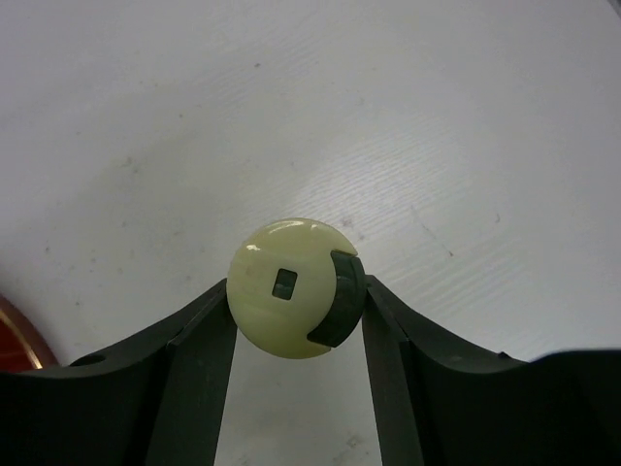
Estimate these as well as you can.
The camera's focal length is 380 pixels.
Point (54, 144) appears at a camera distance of 0.25 m.
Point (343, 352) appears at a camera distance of 0.23 m.
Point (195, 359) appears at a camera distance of 0.09 m.
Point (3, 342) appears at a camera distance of 0.21 m.
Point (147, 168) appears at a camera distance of 0.25 m.
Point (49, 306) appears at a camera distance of 0.24 m.
